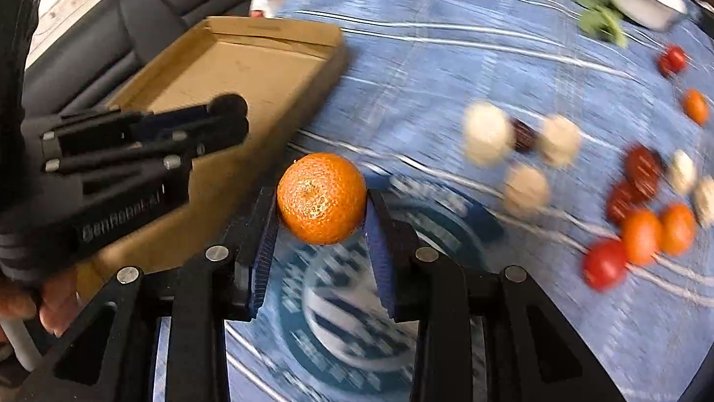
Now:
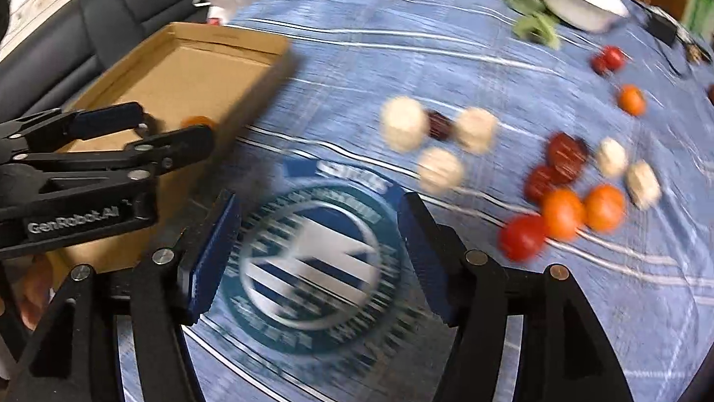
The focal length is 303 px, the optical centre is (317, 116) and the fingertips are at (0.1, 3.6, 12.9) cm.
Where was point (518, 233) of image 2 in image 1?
[600, 259]
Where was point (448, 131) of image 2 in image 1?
[532, 143]
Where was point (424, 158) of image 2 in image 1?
[508, 174]
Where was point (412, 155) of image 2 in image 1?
[495, 170]
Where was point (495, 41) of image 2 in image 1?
[566, 38]
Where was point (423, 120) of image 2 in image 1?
[507, 130]
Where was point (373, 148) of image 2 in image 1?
[451, 161]
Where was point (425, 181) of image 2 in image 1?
[509, 201]
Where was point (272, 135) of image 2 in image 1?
[335, 145]
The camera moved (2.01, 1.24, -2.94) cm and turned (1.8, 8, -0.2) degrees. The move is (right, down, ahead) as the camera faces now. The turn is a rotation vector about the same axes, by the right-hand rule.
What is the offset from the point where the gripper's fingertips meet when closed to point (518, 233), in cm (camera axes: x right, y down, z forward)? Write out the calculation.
In image 1: (600, 259)
Lens distortion: too large to triangulate
Estimated depth: about 13.4 cm
Right of the camera: about 11.4 cm
Down from the camera: about 6.6 cm
From the fingertips = (right, down, depth) - fingertips = (11.4, 6.6, 13.4) - (0.1, 3.6, 12.9) = (11.3, 3.0, 0.5) cm
Would closing now pinch that exact spot? no
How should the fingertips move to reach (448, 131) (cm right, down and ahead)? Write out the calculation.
In image 1: (532, 143)
Lens distortion: too large to triangulate
Estimated depth: about 20.8 cm
Right of the camera: about 9.6 cm
Down from the camera: about 1.1 cm
From the fingertips = (right, down, depth) - fingertips = (9.6, 1.1, 20.8) - (0.1, 3.6, 12.9) = (9.5, -2.5, 7.9) cm
Would closing now pinch that exact spot? no
